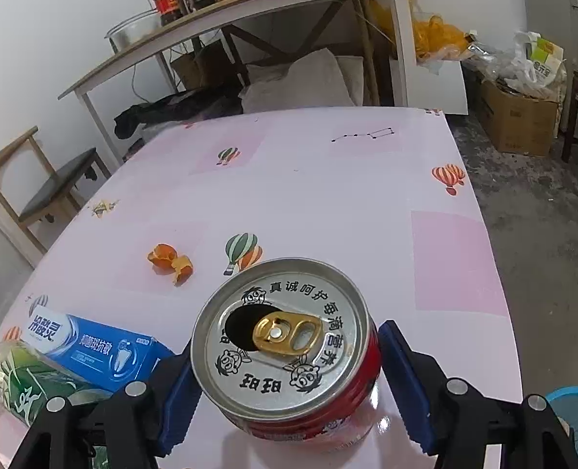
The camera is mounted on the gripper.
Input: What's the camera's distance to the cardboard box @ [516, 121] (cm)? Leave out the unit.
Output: 91.5
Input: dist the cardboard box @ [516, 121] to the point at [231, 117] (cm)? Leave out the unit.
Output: 114.0
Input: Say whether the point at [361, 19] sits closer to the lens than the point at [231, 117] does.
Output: no
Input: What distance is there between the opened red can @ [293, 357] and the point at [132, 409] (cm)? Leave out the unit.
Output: 5.0
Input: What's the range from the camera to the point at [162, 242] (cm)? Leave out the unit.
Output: 30.3
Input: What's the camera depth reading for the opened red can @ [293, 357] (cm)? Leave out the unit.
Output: 8.4
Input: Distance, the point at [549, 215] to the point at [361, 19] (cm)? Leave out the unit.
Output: 112.1
